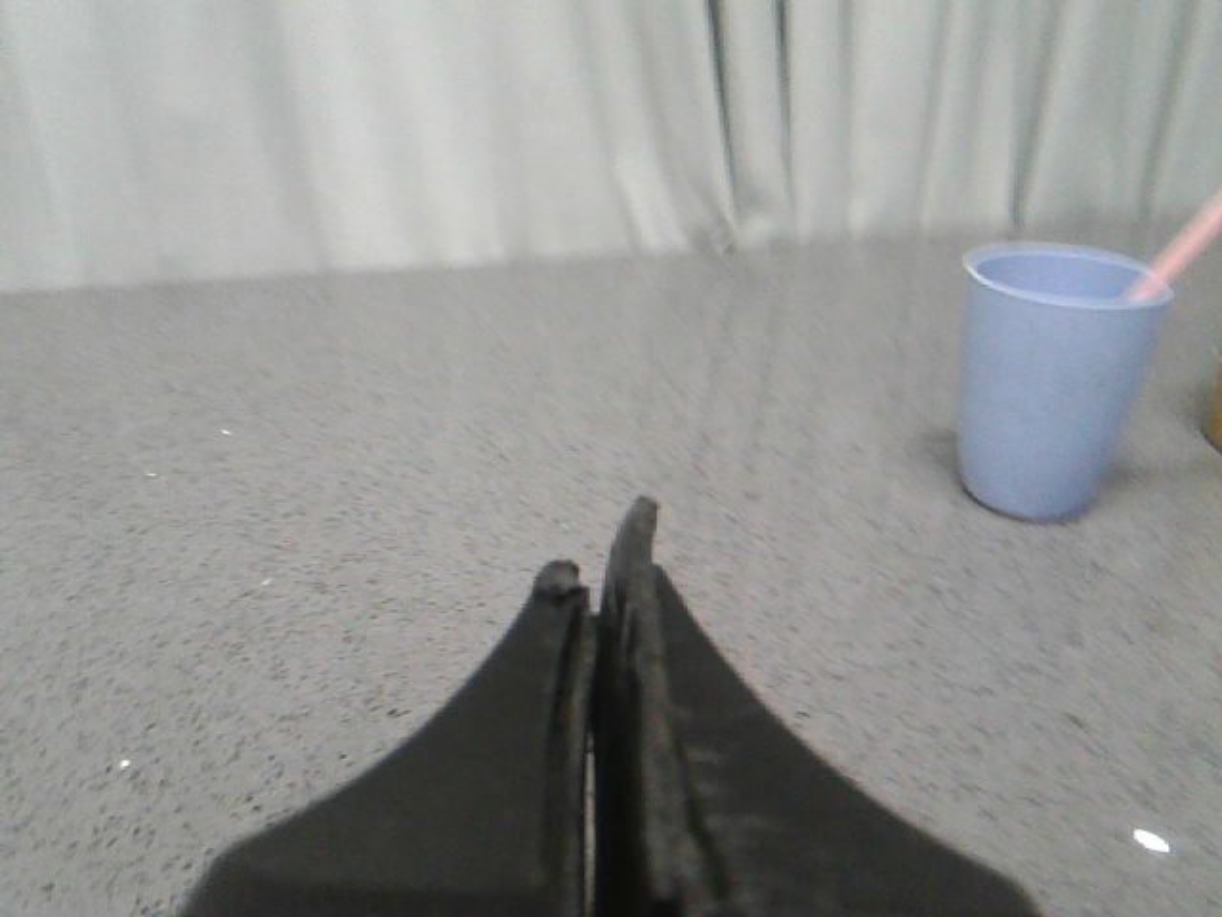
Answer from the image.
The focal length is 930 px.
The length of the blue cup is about 4.8 inches.
